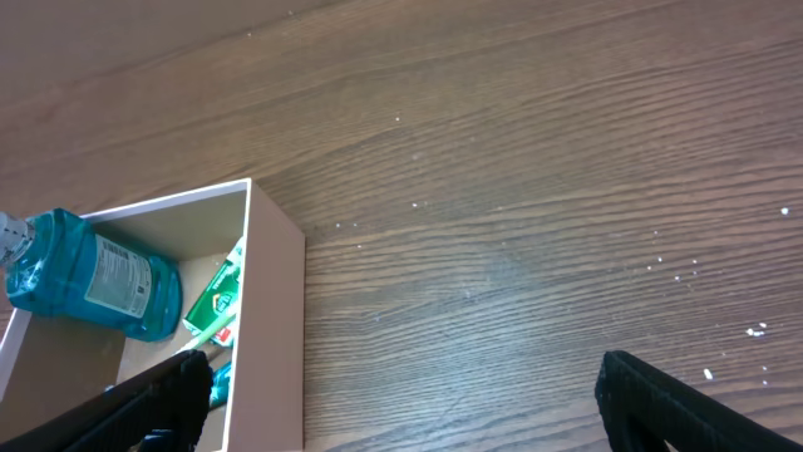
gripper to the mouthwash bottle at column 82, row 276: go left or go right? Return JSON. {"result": "left"}
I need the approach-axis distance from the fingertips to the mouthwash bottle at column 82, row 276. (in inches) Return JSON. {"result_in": 7.1}
